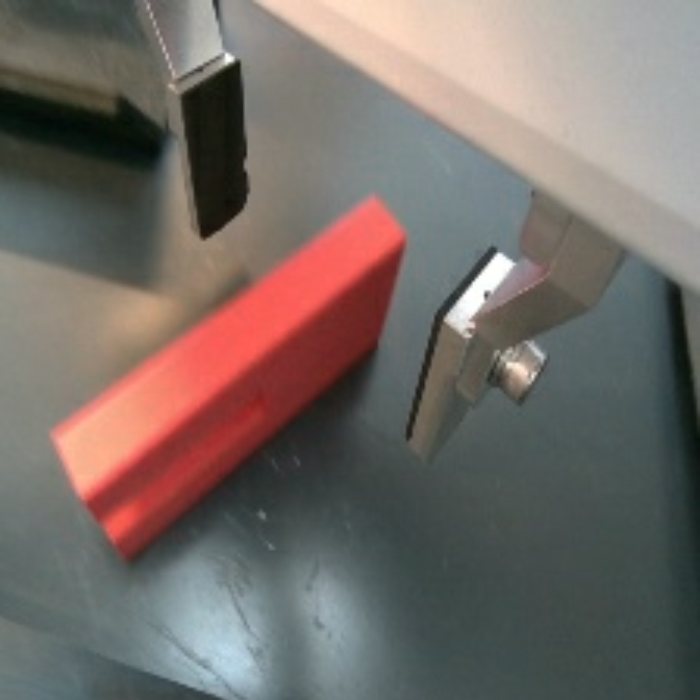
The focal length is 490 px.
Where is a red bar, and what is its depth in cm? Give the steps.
Pixel: (148, 448)
Opposite edges: (84, 500), (399, 264)
Size in the image = √((399 - 84)² + (500 - 264)²) = 394 px
True size ≈ 9.8 cm
Distance from the camera = focal length × true size / size in the image = 490 × 9.8 / 394 = 12.2 cm
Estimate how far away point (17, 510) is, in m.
0.147
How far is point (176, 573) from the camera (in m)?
0.142
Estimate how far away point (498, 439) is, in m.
0.161
